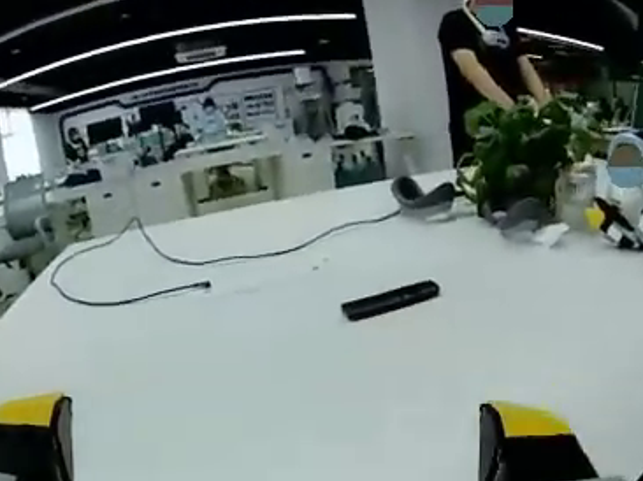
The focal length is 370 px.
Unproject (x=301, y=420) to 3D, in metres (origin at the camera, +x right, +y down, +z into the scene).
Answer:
(-0.016, 0.178, 0.337)

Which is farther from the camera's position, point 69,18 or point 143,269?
point 69,18

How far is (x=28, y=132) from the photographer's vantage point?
4.086 meters

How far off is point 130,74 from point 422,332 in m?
5.334

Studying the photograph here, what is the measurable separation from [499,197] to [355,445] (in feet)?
2.102

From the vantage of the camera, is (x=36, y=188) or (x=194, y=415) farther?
(x=36, y=188)

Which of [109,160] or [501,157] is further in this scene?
[109,160]

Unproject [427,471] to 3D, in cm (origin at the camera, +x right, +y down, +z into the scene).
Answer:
(9.4, 19.2, 25.8)

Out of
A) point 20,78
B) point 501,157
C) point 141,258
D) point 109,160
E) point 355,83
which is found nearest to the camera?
point 501,157

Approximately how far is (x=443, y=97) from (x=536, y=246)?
2283mm

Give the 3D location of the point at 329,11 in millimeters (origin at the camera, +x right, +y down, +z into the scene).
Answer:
(160, -2660, 3745)

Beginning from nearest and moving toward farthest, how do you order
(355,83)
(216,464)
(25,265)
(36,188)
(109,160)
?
1. (216,464)
2. (25,265)
3. (36,188)
4. (109,160)
5. (355,83)

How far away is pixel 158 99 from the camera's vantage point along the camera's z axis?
14.805 feet

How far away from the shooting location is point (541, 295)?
47.5 cm

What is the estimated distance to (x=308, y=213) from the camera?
1.054 metres

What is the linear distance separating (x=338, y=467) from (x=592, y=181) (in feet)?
2.413

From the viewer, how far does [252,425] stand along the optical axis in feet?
1.092

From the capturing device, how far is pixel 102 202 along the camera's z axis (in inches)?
93.56

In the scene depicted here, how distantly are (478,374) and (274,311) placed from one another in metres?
0.313

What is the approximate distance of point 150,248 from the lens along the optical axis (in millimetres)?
917

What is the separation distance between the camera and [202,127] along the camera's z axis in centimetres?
458.3

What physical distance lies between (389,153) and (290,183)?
923 millimetres

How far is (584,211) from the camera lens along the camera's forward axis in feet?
2.140
